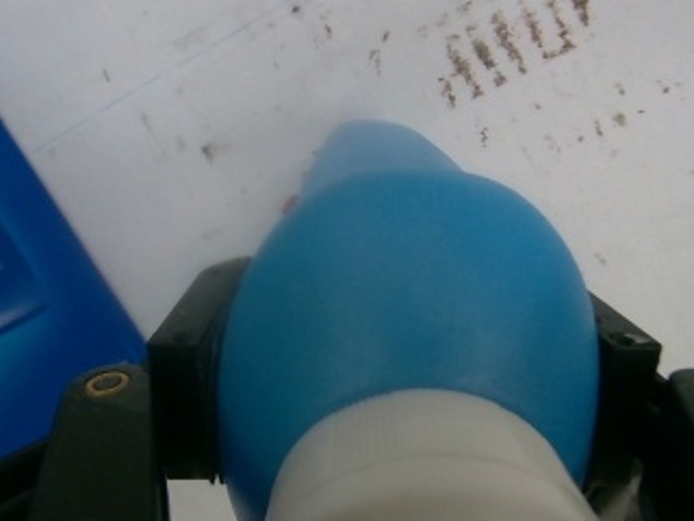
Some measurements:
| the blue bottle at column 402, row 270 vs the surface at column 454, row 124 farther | surface at column 454, row 124 |
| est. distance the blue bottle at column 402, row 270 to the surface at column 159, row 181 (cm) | 19.5 |
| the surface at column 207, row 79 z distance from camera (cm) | 21.7 |
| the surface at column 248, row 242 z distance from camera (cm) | 24.0 |
